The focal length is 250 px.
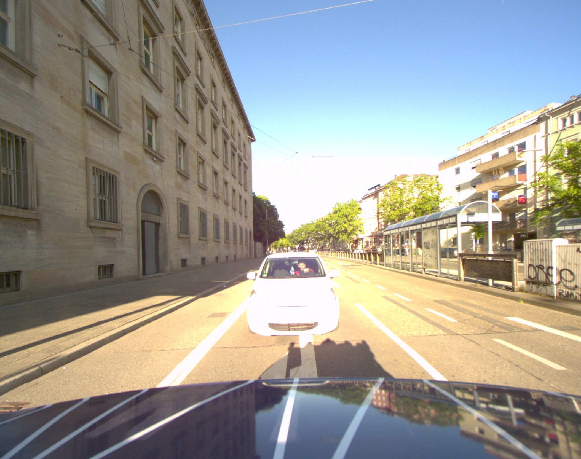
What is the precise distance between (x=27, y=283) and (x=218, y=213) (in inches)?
671

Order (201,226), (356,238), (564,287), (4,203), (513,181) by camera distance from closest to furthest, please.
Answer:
(564,287), (4,203), (201,226), (513,181), (356,238)

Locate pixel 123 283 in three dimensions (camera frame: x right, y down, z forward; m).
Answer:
(-7.05, 2.31, 10.65)

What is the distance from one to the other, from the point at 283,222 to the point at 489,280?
2171 inches

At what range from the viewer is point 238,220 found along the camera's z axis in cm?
3176

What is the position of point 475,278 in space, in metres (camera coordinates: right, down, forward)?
(6.35, 1.69, 8.33)

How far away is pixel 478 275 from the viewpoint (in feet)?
27.3

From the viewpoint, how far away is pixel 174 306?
734 centimetres

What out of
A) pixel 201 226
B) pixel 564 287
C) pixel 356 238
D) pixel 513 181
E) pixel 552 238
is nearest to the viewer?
pixel 564 287

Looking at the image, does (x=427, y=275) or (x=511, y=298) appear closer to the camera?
(x=511, y=298)

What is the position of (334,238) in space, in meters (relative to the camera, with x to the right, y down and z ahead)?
(13.61, 3.15, 77.41)

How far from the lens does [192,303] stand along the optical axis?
801cm

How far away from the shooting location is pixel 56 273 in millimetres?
7806

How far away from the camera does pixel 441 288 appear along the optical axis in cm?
904

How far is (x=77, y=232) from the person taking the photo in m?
8.71

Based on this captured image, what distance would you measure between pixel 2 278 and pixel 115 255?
12.3ft

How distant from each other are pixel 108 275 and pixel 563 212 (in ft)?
122

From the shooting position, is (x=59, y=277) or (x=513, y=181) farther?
(x=513, y=181)

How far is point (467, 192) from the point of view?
1490 inches

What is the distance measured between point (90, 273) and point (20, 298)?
7.66 ft

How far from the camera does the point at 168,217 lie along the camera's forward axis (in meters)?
14.8

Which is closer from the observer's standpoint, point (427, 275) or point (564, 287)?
point (564, 287)

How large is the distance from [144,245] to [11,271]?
6138mm
